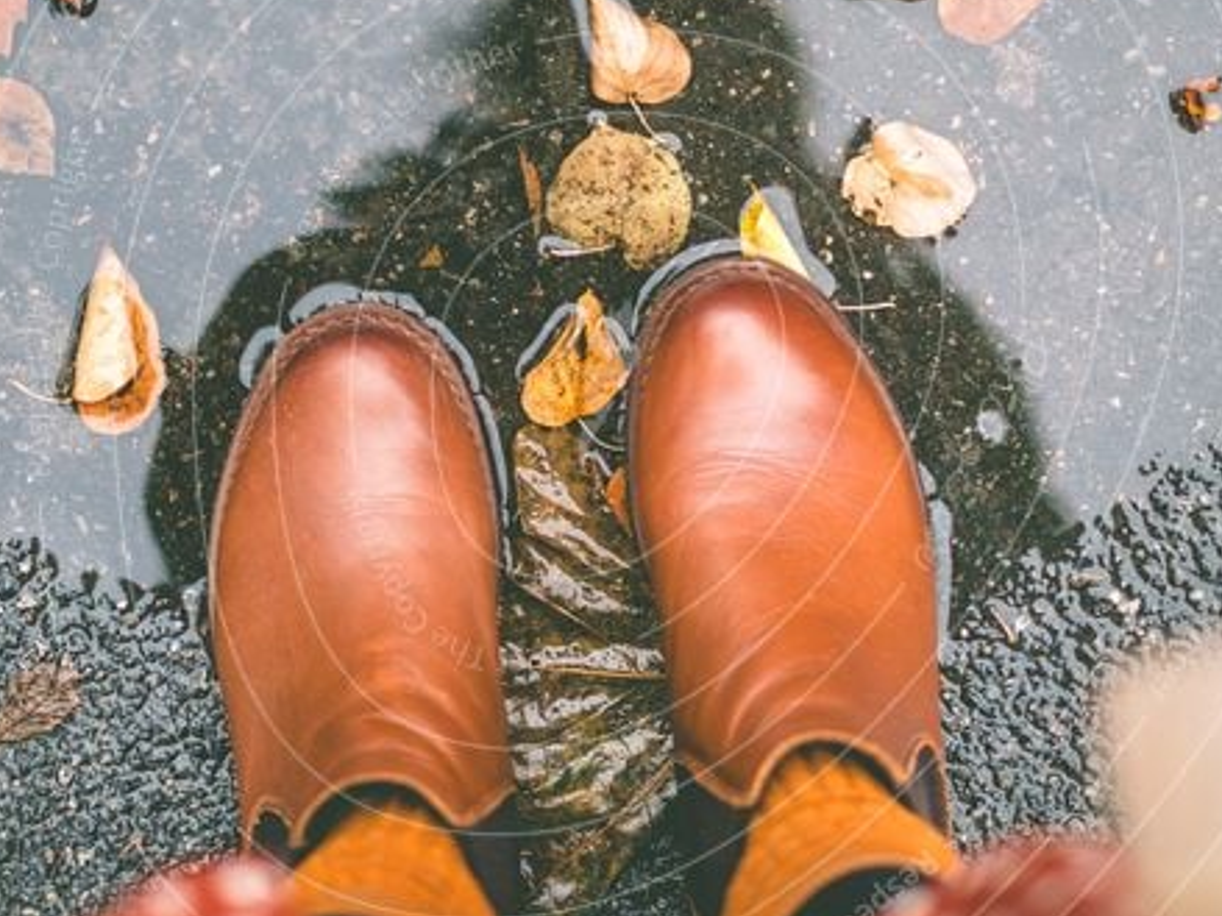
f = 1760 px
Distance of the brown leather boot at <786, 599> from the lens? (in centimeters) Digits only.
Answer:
61.5
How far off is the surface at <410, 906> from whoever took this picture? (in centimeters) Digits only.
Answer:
58.5
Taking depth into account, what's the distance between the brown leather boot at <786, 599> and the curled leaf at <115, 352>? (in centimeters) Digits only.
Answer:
25.4
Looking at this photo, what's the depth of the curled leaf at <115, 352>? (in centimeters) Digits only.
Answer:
62.6
